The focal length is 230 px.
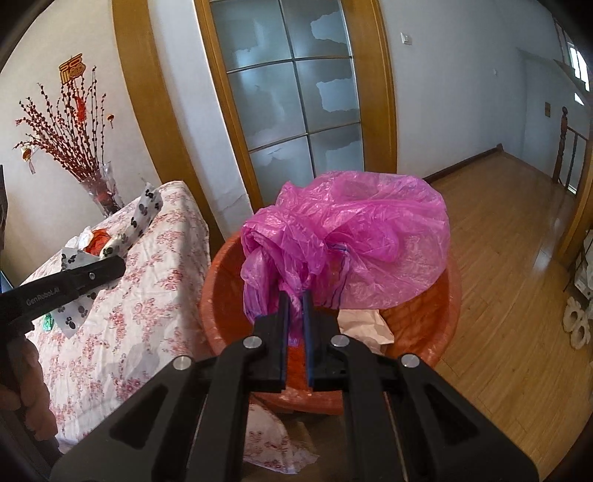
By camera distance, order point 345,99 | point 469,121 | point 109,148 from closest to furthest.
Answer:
1. point 109,148
2. point 345,99
3. point 469,121

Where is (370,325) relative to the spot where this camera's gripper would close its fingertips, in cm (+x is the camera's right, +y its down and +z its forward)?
(13.2, 11.0, 23.7)

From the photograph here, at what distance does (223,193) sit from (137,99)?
24.89 inches

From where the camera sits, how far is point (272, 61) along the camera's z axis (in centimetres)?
102.5

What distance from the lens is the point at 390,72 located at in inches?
40.17

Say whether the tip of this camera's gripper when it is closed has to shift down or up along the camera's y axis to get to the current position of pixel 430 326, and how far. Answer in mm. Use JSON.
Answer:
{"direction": "down", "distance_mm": 50}

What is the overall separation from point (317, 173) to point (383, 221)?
1.547 metres

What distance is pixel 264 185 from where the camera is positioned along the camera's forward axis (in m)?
1.474

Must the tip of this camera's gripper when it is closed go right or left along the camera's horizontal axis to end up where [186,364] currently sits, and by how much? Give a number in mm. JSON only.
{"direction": "left", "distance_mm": 37}

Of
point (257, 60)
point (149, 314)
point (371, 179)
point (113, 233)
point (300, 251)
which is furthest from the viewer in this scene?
point (257, 60)

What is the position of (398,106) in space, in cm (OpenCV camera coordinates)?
(68.7, -89.8, 120.4)

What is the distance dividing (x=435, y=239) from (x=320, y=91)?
1500mm

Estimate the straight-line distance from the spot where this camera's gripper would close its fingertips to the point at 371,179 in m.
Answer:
0.103

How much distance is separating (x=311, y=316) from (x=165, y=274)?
9.35 inches

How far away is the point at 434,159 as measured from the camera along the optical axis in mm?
1628

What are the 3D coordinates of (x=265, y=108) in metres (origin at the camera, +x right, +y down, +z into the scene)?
(-0.177, -0.797, 1.187)

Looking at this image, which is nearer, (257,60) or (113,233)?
(113,233)

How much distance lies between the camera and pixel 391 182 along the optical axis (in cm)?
14.8

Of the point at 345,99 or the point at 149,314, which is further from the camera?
the point at 345,99

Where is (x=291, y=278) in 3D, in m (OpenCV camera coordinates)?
(-0.002, 0.019, 0.119)

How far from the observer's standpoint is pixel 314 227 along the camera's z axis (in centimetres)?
13.1

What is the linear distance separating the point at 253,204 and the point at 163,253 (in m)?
0.879

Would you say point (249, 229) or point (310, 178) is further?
point (310, 178)

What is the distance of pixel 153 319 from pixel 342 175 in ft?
0.769

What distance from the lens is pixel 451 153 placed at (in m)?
1.705

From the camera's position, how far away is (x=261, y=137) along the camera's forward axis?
128.1 centimetres

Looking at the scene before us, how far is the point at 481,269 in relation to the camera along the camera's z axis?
0.973 m
